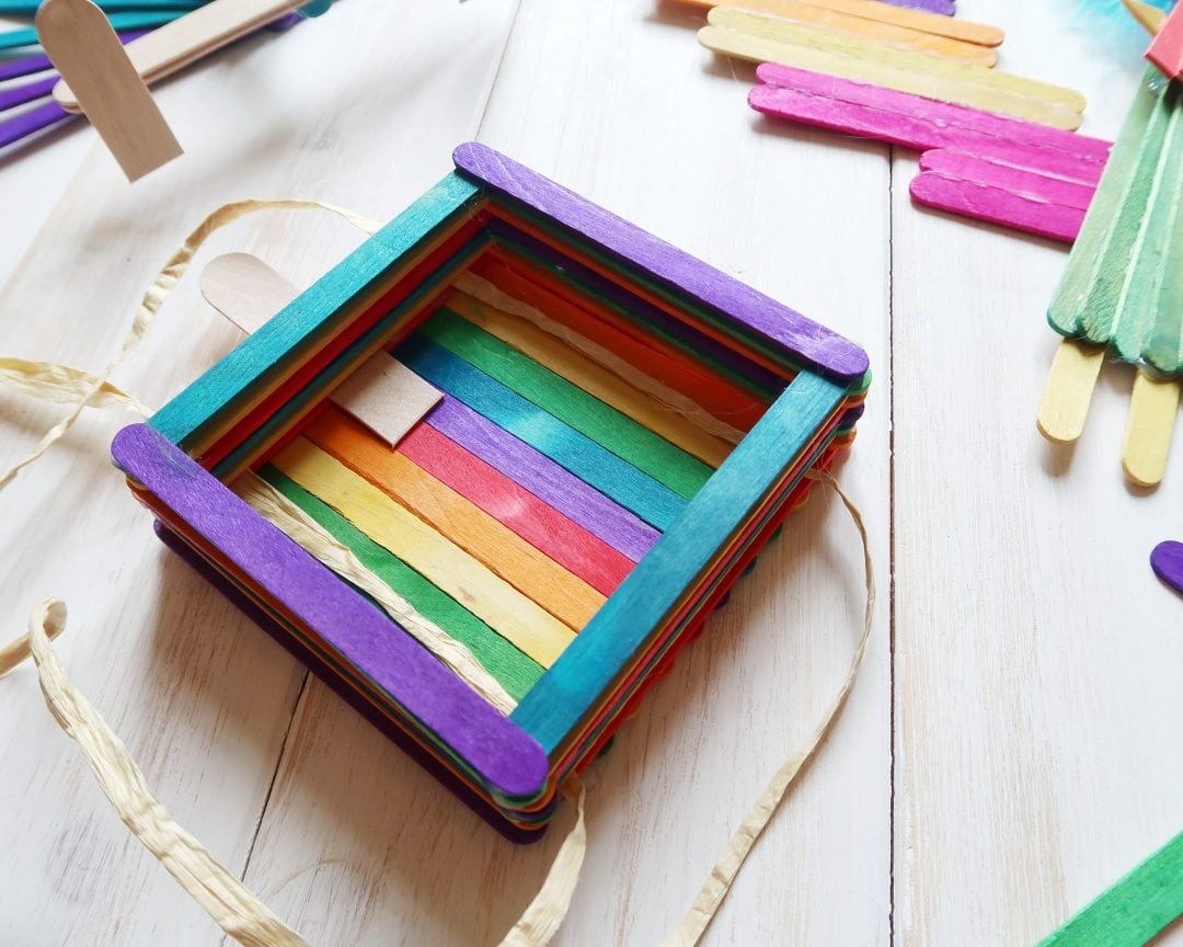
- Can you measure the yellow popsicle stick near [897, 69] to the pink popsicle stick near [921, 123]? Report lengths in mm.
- About 23 mm, straight-line.
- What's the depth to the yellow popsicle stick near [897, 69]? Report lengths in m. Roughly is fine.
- Somewhere near 0.43 m.
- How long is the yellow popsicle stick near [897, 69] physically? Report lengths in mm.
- close to 109 mm
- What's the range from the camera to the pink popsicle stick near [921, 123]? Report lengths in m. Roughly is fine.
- 0.42 m.
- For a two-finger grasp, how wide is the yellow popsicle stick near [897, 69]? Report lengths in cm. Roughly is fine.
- 1 cm wide.
